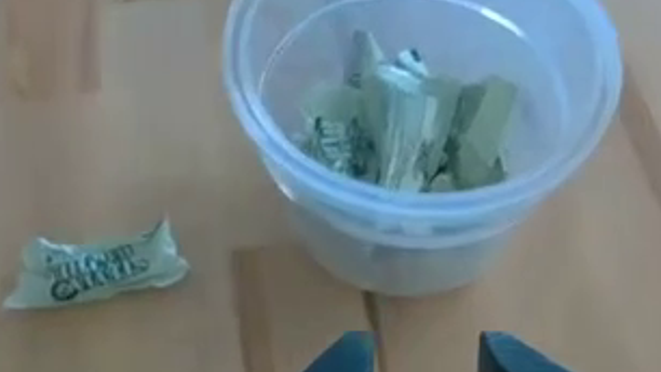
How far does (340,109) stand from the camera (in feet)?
0.740

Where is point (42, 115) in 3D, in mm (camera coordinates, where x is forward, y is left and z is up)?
(285, 112, 27)

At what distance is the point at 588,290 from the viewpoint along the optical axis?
0.793ft

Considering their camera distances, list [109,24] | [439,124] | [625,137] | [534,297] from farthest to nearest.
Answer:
1. [109,24]
2. [625,137]
3. [534,297]
4. [439,124]

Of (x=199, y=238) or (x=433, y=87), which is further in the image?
(x=199, y=238)

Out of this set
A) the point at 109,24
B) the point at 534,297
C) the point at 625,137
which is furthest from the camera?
the point at 109,24

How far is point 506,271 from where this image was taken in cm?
24.6

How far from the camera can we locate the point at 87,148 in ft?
0.905

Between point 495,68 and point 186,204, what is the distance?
0.120m

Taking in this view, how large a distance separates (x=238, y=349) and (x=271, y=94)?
0.277 ft

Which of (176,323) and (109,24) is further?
(109,24)

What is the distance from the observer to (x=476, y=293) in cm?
24.2

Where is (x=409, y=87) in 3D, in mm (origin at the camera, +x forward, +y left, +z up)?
(224, -25, 30)

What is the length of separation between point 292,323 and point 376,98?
0.079m

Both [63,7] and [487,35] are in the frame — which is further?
[63,7]

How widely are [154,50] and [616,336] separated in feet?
0.698

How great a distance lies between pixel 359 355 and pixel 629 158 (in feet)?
0.699

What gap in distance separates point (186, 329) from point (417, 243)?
94 mm

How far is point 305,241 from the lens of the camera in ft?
0.797

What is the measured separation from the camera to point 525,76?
22.7 centimetres

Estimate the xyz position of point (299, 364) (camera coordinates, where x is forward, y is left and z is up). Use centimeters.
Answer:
(22.8, 1.0, -5.8)

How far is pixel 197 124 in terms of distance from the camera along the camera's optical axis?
0.282 m

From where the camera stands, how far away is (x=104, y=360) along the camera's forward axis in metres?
0.230
